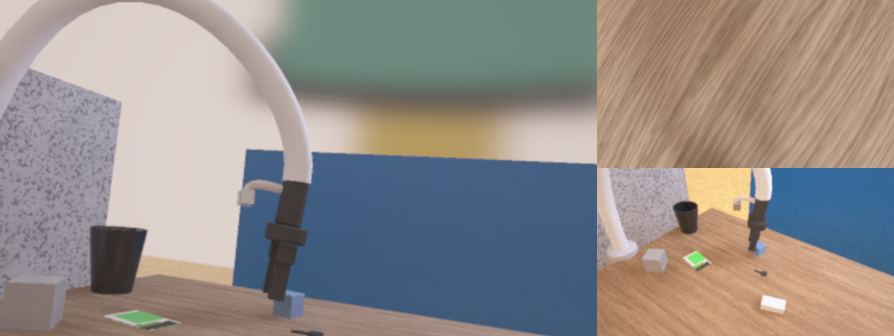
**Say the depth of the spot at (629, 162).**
6.1 inches.

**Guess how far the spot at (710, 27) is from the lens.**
6.2 inches.

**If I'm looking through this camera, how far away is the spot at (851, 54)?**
6.0 inches.

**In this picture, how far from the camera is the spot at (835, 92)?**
6.0 inches.

